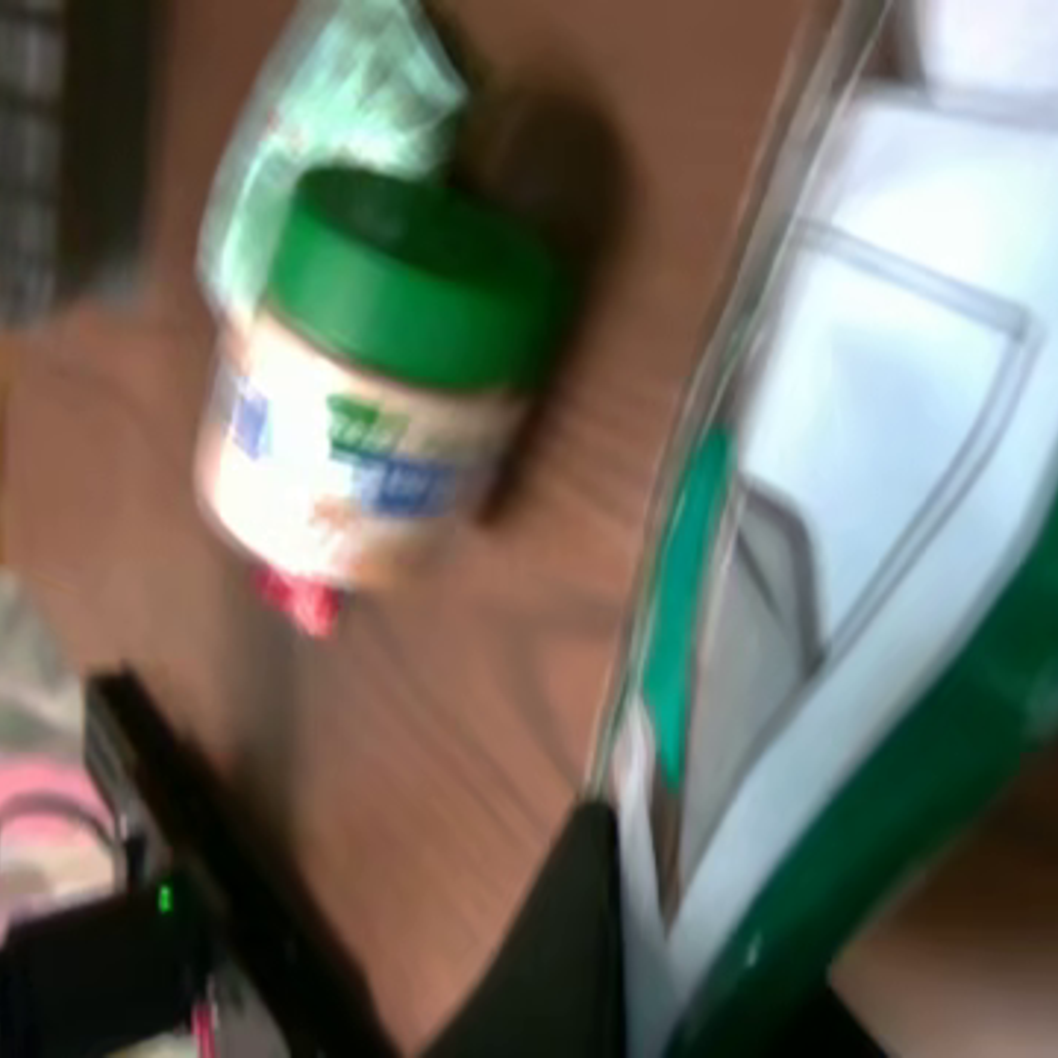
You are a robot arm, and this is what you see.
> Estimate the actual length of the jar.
Approx. 9.6 cm
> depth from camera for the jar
Approx. 20.0 cm
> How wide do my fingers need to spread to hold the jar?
Approx. 6.2 cm
